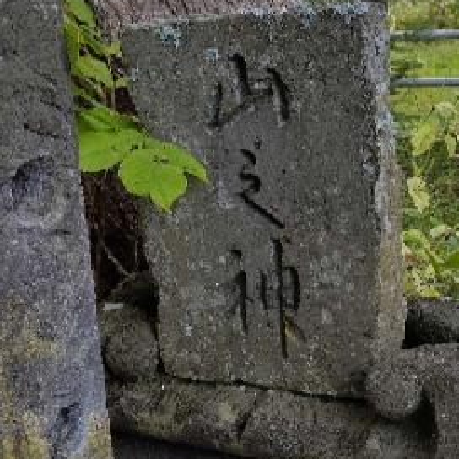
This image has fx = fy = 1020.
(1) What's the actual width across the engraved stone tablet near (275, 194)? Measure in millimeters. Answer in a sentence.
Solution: The breadth of the engraved stone tablet near (275, 194) is about 340 millimeters.
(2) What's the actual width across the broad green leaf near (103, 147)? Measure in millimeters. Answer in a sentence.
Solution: The breadth of the broad green leaf near (103, 147) is about 74 millimeters.
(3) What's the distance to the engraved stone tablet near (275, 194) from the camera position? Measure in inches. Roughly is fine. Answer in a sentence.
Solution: The engraved stone tablet near (275, 194) lies at roughly 56 inches from the camera.
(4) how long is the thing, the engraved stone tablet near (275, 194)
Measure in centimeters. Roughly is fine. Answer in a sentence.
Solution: Based on the photo, the length of the engraved stone tablet near (275, 194) is estimated at 52 centimeters.
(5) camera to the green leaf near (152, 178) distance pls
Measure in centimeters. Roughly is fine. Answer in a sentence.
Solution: Measured from the camera, the green leaf near (152, 178) is 128 centimeters away.
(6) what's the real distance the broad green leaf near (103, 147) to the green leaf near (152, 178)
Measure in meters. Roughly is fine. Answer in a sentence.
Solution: Measured point to point, the broad green leaf near (103, 147) and the green leaf near (152, 178) are 0.08 meters apart.
